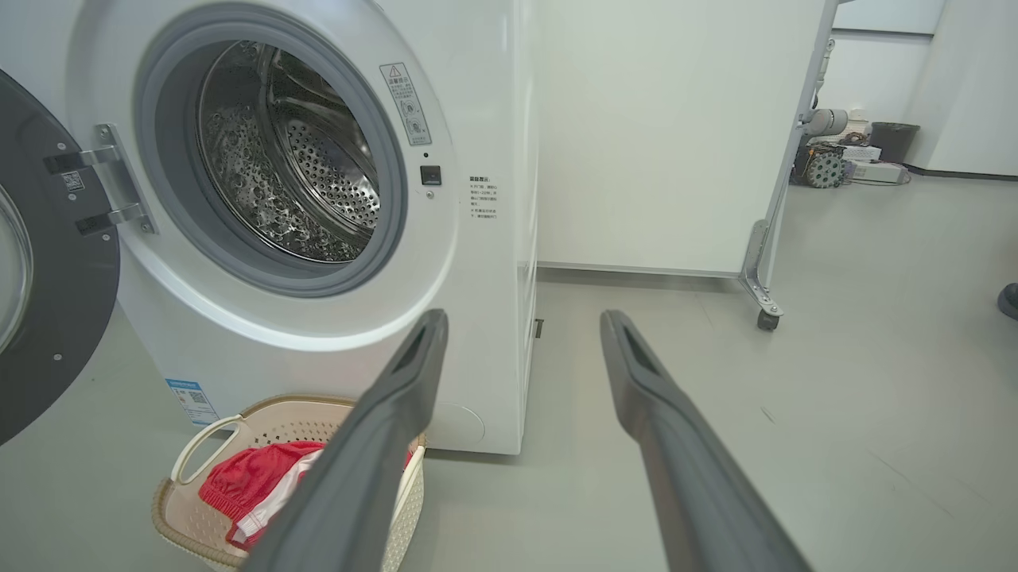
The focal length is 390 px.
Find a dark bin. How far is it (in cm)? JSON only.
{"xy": [894, 139], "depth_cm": 244.1}
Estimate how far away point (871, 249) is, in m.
1.36
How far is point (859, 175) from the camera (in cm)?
231.6
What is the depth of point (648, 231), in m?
1.04
